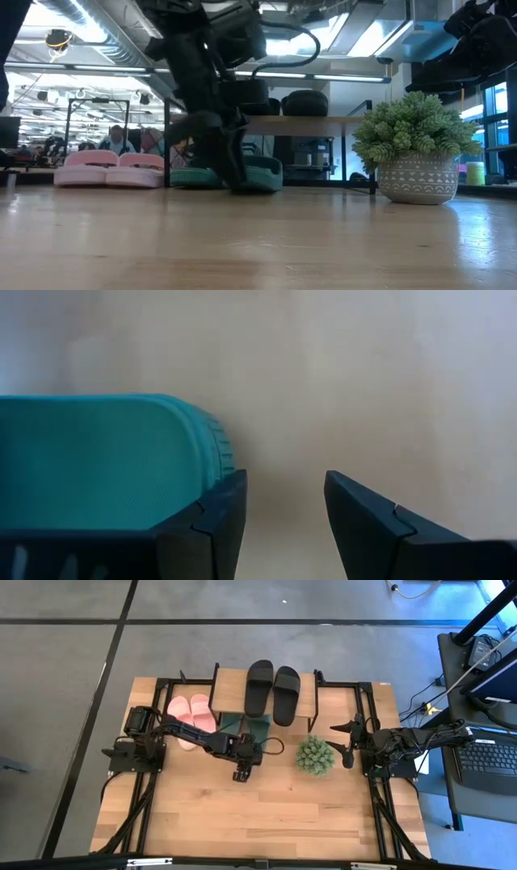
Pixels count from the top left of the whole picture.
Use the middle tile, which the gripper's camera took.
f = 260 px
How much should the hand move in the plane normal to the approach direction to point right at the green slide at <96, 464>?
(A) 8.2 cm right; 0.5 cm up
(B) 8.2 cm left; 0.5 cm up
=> (B) 8.2 cm left; 0.5 cm up
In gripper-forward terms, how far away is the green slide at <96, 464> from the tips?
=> 0.6 cm.
